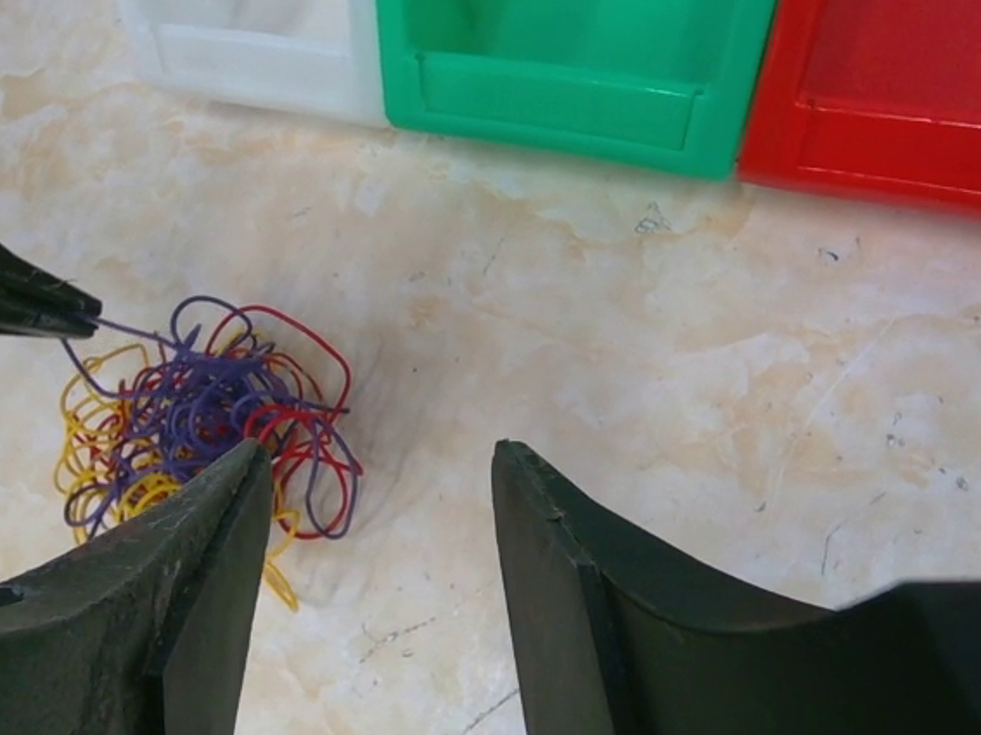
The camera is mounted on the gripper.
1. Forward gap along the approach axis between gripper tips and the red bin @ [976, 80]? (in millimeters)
136 mm.
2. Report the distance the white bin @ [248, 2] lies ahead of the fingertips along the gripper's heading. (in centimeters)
Something like 26.6 cm.
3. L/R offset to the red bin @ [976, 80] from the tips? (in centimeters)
That's 18.7 cm right.
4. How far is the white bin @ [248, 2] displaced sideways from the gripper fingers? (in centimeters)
Something like 6.7 cm left.
